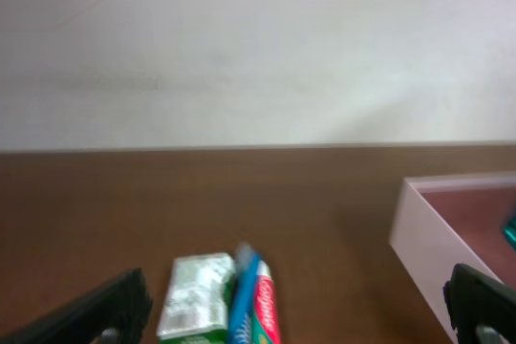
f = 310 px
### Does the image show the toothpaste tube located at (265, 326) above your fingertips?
No

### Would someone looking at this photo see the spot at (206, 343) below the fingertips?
Yes

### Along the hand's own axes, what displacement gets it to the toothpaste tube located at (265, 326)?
Left 3.0 centimetres, down 15.4 centimetres, forward 10.3 centimetres

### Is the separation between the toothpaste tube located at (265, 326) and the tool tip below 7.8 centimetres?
No

